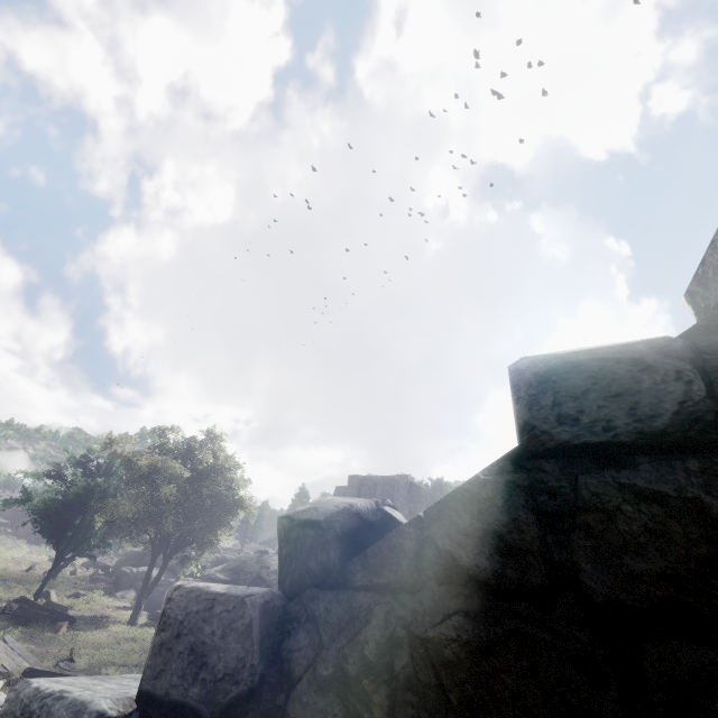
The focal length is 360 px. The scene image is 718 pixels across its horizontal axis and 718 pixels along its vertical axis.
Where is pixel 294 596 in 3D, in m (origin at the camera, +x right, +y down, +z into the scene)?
(-0.28, 1.02, 1.55)

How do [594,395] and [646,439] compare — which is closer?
[646,439]

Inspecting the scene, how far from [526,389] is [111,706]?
2.23 meters

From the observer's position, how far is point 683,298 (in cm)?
225

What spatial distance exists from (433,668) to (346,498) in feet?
2.66

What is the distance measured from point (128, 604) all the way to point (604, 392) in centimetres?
4198

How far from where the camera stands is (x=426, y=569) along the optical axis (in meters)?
1.34

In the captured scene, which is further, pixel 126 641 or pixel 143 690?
pixel 126 641

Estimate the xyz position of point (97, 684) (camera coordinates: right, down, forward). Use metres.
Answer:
(-1.30, 1.62, 1.79)

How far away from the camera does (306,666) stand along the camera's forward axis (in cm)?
132

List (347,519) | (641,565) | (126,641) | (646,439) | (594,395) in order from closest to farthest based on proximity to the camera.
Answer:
(641,565) → (646,439) → (594,395) → (347,519) → (126,641)

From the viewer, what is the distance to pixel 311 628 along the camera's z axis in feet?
4.53

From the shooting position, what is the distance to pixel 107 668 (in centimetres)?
1498

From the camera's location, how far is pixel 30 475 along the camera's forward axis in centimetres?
3478

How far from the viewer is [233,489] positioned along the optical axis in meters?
28.1

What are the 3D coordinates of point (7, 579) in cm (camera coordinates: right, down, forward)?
(-3032, 1901, 3095)

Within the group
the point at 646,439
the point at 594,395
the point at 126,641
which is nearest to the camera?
the point at 646,439

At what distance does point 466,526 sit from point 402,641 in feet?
1.46

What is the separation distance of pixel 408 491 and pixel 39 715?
3341cm

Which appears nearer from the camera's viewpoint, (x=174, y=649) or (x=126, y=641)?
(x=174, y=649)

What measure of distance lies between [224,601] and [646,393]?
1.89 meters

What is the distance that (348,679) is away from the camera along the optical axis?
1250 mm

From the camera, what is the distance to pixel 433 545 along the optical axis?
138cm
